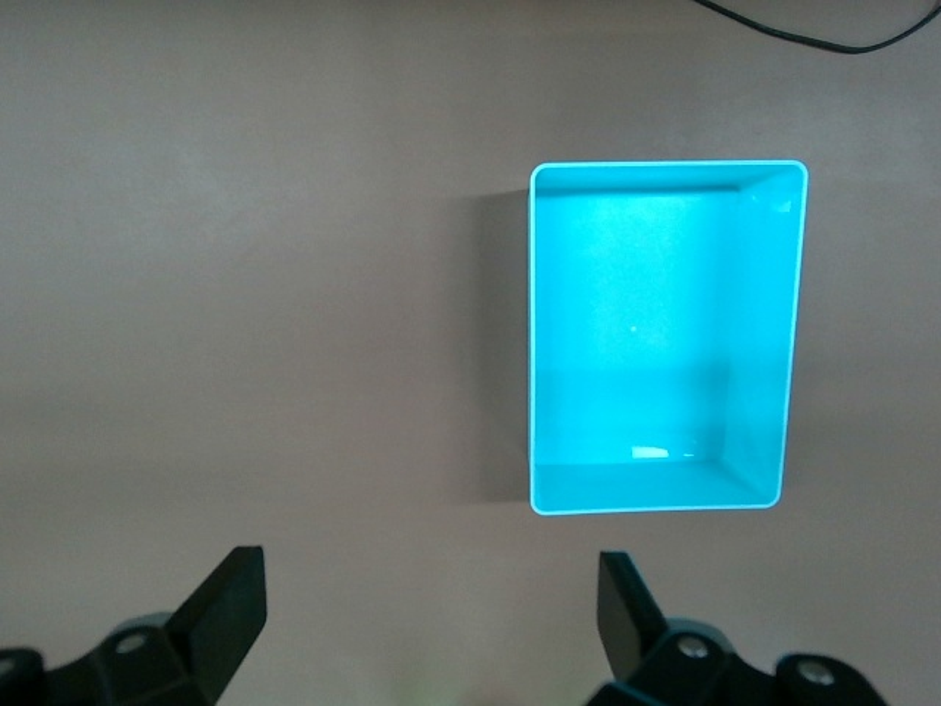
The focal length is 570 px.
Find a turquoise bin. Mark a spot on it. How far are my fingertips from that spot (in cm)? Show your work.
Where the fingertips would meet: at (436, 562), depth ≈ 16.4 cm
Turquoise bin: at (665, 264), depth ≈ 59.4 cm
Forward = object depth − fingertip depth = 59.4 − 16.4 = 43.0 cm
Right of the fingertips ≈ 21.1 cm
Down from the fingertips ≈ -15.5 cm
Distance = √(forward² + right² + down²) = √(43.0² + 21.1² + (-15.5)²) = 50.3 cm
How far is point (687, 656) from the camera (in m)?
0.100
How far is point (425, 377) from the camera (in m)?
0.614
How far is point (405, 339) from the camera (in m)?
0.606
